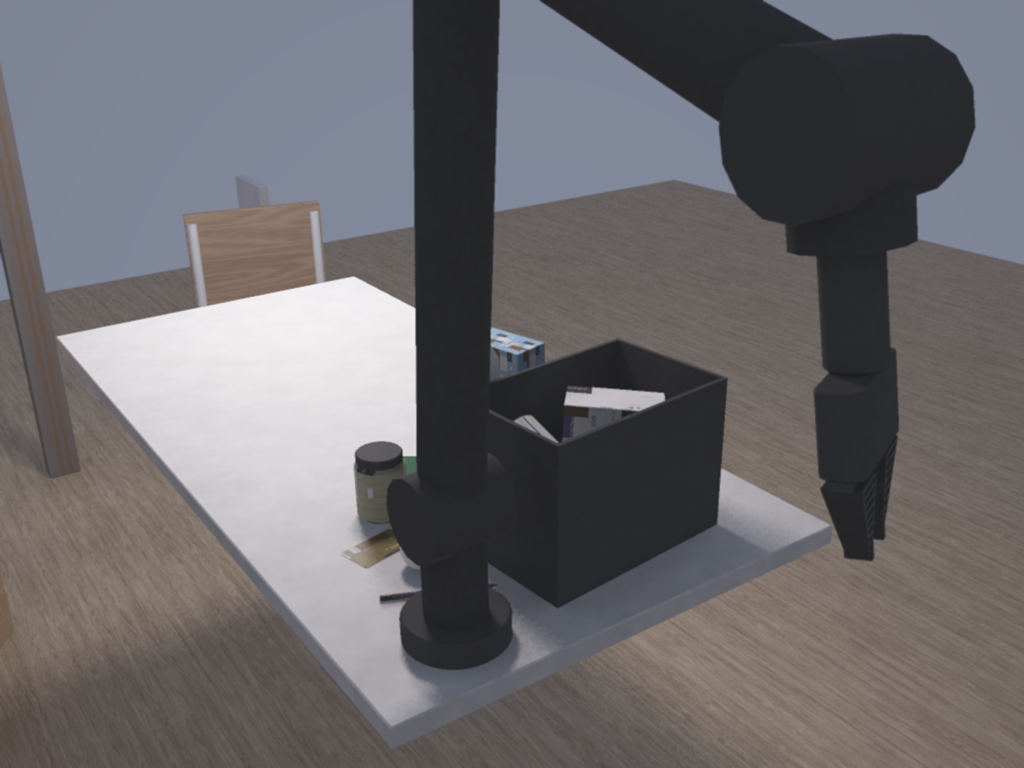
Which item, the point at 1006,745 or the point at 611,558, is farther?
the point at 1006,745

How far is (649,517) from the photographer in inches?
52.97

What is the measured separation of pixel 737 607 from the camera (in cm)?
273.9

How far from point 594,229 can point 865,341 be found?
225.28 inches

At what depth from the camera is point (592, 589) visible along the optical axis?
1312 millimetres

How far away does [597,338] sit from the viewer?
180.34 inches

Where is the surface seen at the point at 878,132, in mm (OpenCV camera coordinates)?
(196, -135, 562)

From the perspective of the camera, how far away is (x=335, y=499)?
5.032 ft

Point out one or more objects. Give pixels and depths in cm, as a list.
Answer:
- card (373,549): 140.5 cm

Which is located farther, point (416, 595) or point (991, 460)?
point (991, 460)

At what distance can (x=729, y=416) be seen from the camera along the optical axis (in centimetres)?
382.2

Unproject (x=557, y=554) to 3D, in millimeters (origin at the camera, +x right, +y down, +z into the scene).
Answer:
(54, 203, 1247)

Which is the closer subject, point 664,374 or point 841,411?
point 841,411

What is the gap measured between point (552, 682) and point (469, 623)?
1370 millimetres

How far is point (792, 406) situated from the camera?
389.4 centimetres

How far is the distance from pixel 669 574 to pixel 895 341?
349.4cm

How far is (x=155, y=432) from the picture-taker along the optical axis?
1.752 metres

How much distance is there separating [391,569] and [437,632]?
20.0cm
